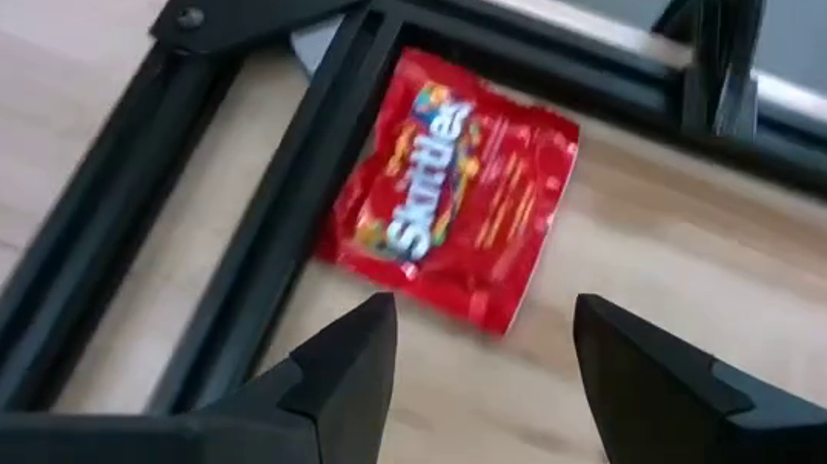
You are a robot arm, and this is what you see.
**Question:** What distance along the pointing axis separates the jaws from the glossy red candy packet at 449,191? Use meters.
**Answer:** 0.068 metres

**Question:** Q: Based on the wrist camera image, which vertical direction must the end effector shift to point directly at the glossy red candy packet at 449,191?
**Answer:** up

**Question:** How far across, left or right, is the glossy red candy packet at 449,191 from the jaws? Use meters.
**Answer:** left 0.009 metres

